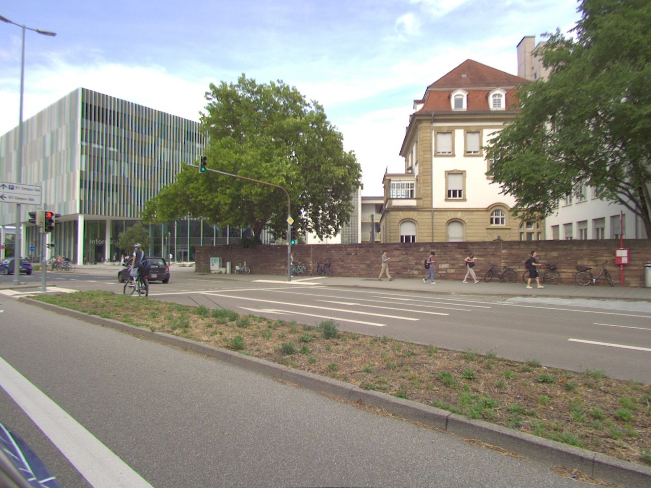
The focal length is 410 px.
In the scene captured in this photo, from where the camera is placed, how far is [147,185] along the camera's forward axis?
74.8 meters

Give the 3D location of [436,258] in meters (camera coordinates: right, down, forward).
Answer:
(6.68, 0.81, 24.17)

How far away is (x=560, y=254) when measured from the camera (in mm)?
20631

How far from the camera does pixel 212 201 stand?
28.4 metres

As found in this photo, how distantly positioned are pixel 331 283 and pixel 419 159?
69.2 feet

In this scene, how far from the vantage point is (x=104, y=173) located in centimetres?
6919

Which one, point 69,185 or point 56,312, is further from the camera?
point 69,185

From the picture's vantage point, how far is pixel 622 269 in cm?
1913

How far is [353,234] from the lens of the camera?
65598 millimetres

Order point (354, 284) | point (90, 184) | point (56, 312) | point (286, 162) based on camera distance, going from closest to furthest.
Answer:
point (56, 312) → point (354, 284) → point (286, 162) → point (90, 184)

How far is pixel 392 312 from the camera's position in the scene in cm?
1114

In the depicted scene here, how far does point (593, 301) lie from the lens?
15.2 metres

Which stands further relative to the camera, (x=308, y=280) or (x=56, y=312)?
(x=308, y=280)

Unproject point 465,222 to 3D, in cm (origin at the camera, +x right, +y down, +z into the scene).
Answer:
(1370, -202, 3936)

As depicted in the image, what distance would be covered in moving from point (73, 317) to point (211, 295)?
6.21m

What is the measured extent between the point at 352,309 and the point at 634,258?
51.7 feet

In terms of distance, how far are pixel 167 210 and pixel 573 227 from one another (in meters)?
32.6

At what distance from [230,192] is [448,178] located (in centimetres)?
2282

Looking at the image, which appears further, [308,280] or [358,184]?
[358,184]

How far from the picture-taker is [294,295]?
53.7ft

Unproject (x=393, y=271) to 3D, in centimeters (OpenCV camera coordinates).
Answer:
(437, 171, 2575)

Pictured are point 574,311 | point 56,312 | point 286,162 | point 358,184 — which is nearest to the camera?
point 56,312

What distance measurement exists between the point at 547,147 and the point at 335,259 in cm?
1457
